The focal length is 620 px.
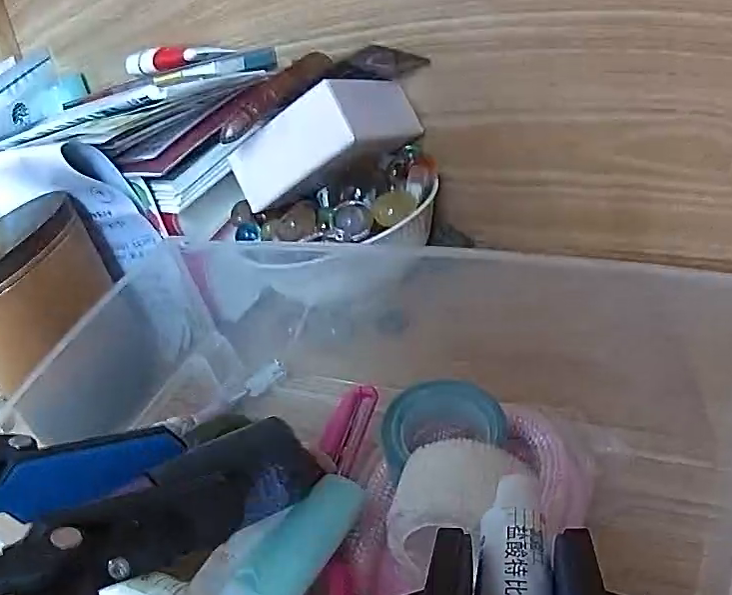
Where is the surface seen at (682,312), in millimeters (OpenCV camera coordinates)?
(97, 3, 173)

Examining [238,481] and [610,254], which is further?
[610,254]

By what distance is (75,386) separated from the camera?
0.791ft

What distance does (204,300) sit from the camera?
303mm

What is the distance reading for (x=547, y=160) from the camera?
30.5 centimetres

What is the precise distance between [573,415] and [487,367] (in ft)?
0.124

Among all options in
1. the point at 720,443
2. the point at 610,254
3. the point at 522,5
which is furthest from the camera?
the point at 610,254

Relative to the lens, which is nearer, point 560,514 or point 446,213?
point 560,514

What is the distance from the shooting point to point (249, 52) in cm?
33.4

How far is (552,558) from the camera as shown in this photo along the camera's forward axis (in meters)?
0.106

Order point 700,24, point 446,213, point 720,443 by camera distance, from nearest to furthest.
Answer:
point 720,443 < point 700,24 < point 446,213

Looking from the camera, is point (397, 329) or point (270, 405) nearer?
point (397, 329)

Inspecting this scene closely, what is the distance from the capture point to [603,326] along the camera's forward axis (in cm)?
19.2

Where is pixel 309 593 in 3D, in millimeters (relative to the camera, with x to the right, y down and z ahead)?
(-18, 79, 154)

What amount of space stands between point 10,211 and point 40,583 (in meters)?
0.292

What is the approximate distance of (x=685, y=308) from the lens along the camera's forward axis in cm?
17.2

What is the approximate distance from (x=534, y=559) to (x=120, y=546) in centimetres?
8.7

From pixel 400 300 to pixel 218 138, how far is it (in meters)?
0.143

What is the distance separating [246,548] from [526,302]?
0.393ft

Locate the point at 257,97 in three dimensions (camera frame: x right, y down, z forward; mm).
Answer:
(-54, -94, 278)

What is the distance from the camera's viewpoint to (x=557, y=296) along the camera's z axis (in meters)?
0.196

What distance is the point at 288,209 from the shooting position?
1.019ft

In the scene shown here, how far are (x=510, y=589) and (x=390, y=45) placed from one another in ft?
0.922
